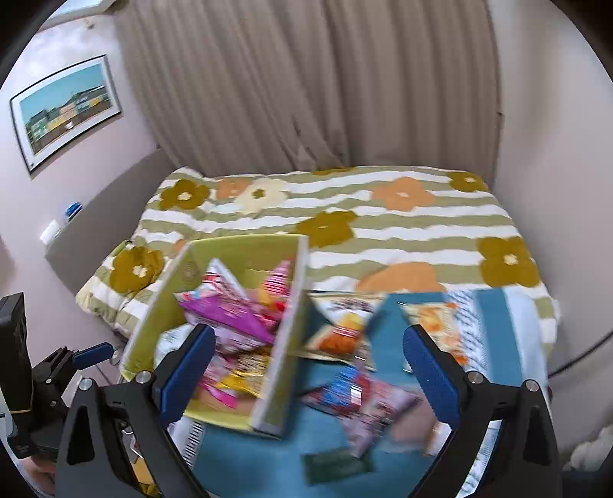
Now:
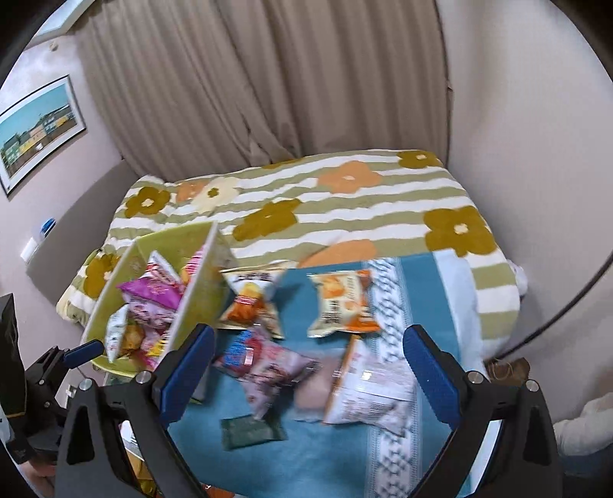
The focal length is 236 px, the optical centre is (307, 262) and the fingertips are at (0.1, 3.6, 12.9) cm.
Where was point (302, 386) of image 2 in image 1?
[401, 421]
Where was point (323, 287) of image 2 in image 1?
[420, 319]
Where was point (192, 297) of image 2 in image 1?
[290, 328]
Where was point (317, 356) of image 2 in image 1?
[415, 390]
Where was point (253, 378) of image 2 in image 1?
[361, 417]
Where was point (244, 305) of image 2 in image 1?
[345, 337]
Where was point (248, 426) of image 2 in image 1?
[336, 461]
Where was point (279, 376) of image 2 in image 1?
[388, 414]
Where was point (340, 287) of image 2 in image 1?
[438, 321]
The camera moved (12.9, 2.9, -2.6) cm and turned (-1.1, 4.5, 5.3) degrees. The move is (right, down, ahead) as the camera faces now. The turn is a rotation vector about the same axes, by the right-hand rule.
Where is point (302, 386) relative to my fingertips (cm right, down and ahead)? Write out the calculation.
Match in image 1: (401, 421)
Lens distortion: too large to triangulate
Depth: about 27.5 cm
Right of the camera: about -0.6 cm
Down from the camera: about 16.1 cm
Offset = (right, down, depth) - fingertips = (-0.6, 16.1, 27.5) - (0.1, 3.6, 12.9) = (-0.7, 12.5, 14.6) cm
Between the fingers? no
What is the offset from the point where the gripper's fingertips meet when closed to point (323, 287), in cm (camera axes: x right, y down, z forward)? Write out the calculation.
Match in image 1: (420, 319)
Lens distortion: too large to triangulate
Depth: about 36.4 cm
Right of the camera = (x - centre x) * depth / focal length = (323 - 307) * 36.4 / 236 = 2.5 cm
Down from the camera = (y - centre y) * depth / focal length = (287 - 262) * 36.4 / 236 = 3.9 cm
Offset = (right, down, depth) - fingertips = (2.5, 3.9, 36.4) - (0.1, 3.6, 12.9) = (2.4, 0.3, 23.5) cm
Between the fingers? no
